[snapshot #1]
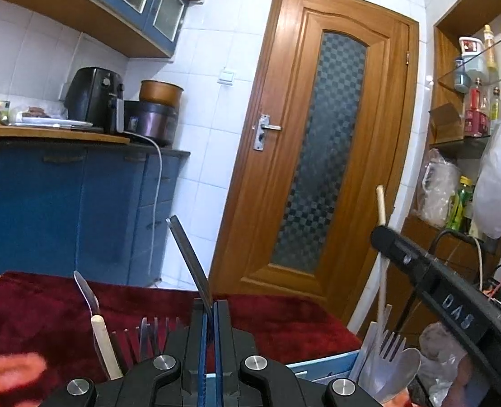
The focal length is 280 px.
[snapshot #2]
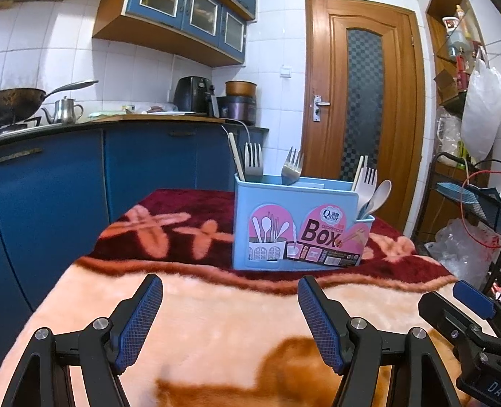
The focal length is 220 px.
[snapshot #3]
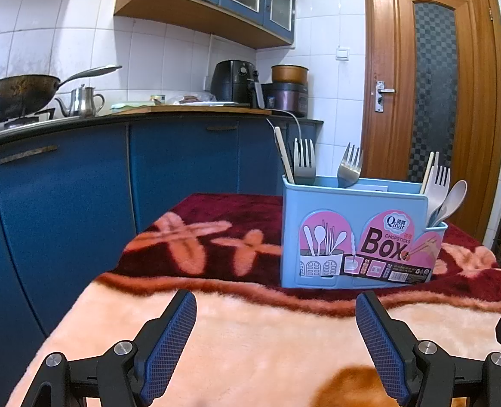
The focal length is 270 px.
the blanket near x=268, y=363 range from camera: 0.16m
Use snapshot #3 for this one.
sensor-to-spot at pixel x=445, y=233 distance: 0.38m
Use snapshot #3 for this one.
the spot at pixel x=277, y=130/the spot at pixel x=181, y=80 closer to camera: the spot at pixel x=277, y=130
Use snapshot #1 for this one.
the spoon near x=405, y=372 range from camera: 0.17m
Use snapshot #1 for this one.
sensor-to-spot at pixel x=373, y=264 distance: 1.38m
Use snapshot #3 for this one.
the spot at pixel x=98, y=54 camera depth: 0.89m
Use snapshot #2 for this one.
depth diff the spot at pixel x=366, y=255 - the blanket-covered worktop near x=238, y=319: 0.16m
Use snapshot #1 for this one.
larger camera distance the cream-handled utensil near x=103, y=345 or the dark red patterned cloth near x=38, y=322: the dark red patterned cloth
